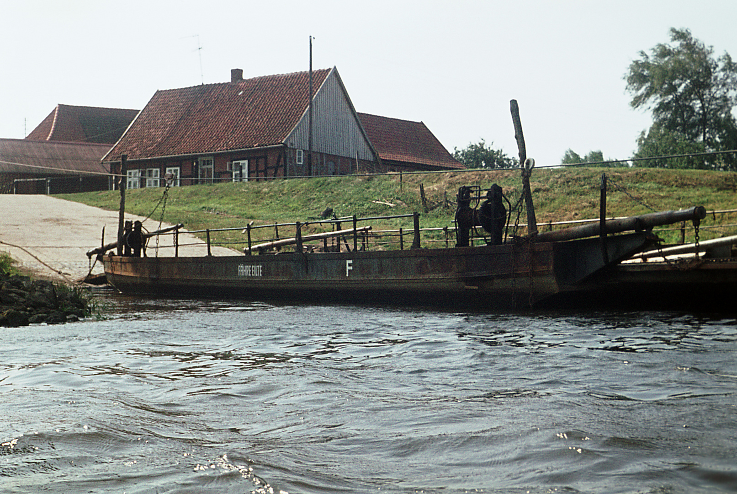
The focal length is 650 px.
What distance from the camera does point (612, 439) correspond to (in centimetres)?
463

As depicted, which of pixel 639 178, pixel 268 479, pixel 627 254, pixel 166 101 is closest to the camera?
pixel 268 479

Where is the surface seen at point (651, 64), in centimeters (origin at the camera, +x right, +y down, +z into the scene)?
(2254, -1455, 5144)

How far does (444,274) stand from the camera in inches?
547

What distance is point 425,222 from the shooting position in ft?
91.3

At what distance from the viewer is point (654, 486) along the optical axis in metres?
3.74

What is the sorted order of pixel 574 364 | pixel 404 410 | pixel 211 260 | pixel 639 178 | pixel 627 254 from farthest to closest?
pixel 639 178, pixel 211 260, pixel 627 254, pixel 574 364, pixel 404 410

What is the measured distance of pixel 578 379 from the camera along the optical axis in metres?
6.78

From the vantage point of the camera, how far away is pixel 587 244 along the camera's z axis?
41.2ft

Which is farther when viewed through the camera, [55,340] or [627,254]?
[627,254]

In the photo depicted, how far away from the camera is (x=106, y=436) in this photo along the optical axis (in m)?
4.93

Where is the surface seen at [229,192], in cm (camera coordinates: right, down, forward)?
(-767, -302, 3566)

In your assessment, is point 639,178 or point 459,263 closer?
point 459,263

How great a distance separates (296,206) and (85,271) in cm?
1202

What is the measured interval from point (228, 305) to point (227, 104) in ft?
94.3

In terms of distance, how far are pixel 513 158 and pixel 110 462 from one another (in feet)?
177

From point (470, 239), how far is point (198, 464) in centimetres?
1199

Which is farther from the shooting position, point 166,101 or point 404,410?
point 166,101

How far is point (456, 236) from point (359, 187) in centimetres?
2007

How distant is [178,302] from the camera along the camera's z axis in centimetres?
1795

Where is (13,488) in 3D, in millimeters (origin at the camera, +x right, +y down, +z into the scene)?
(-2089, 1423, 3803)

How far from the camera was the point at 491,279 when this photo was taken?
13.4m

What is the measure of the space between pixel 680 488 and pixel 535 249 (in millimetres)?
9320
